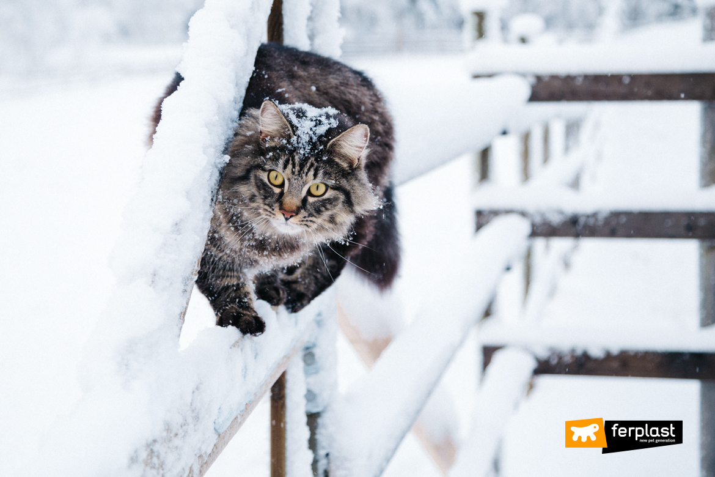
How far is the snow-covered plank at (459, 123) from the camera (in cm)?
194.6
